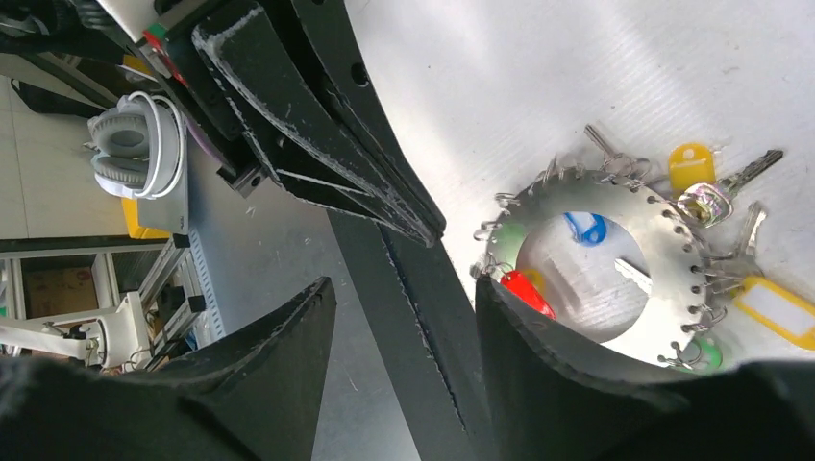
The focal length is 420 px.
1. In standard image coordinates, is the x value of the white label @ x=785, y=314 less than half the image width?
no
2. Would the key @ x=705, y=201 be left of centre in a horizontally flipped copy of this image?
yes
